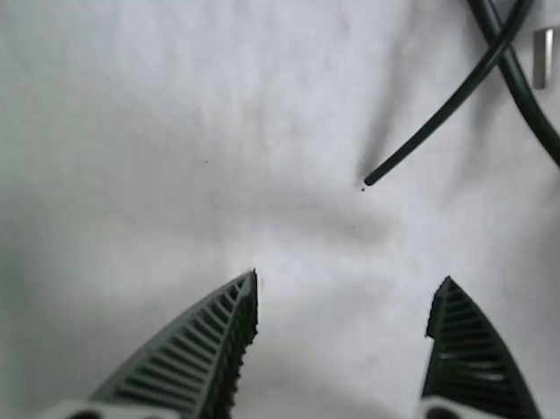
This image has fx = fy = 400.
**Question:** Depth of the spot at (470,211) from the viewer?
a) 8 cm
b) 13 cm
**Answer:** b

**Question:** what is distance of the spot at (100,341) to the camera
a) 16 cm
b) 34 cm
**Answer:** a

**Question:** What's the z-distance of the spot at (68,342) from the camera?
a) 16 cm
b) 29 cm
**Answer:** a

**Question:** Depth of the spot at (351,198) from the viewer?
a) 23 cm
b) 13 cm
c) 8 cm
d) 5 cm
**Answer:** b

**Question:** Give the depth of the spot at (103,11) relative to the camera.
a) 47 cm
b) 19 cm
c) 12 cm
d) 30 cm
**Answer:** c

